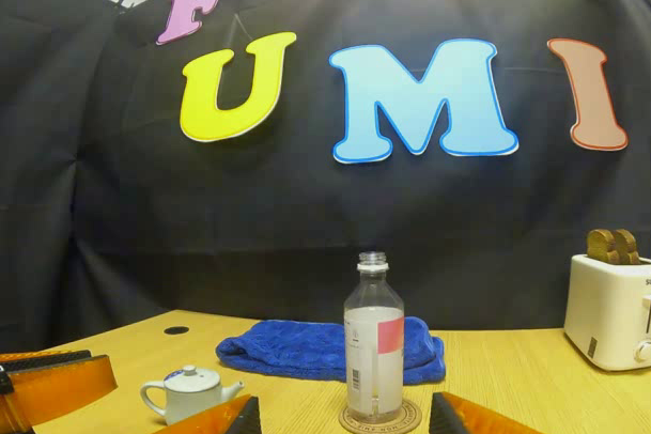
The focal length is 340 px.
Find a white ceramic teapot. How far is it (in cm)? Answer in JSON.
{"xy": [192, 389], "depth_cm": 27.0}
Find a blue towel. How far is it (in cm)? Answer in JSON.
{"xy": [296, 350], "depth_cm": 47.6}
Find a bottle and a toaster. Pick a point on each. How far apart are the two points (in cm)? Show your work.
Bottle: at (372, 309), depth ≈ 29.9 cm
Toaster: at (624, 296), depth ≈ 31.3 cm
Gap in the image plane ≈ 32.0 cm
Depth gap = 31.3 − 29.9 = 1.4 cm
Distance = √(gap in the image plane² + depth gap²) = √(32.0² + 1.4²) = 32.0 cm
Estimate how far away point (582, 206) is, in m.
0.500
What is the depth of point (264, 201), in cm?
65.4
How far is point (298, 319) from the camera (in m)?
0.678
